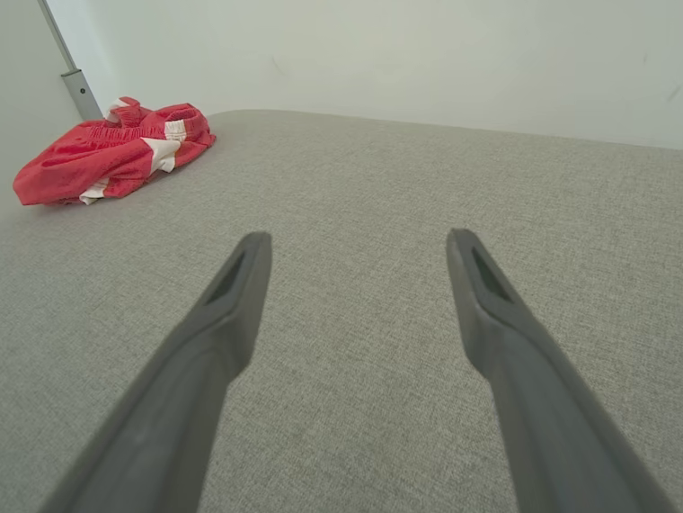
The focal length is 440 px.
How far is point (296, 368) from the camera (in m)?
0.21
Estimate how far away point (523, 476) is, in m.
0.07
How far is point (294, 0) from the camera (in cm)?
66.0
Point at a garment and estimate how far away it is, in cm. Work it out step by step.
Location: (110, 153)
Endpoints: (20, 200), (197, 108)
Apparent size = √((197 − 20)² + (200 − 108)²) = 199 px
Real size ≈ 18.9 cm
Distance = focal length × real size / apparent size = 440 × 18.9 / 199 = 41.8 cm
